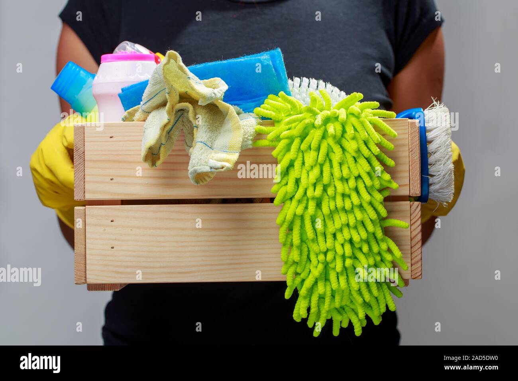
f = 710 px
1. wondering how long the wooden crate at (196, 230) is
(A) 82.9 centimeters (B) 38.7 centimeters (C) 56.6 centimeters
(B) 38.7 centimeters
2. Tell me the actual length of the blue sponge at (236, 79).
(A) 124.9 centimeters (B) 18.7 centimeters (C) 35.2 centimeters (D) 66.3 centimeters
(B) 18.7 centimeters
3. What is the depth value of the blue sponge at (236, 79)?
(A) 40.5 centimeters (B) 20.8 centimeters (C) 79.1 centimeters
(C) 79.1 centimeters
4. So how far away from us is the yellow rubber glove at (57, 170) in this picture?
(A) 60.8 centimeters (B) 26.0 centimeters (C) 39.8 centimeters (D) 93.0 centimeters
(D) 93.0 centimeters
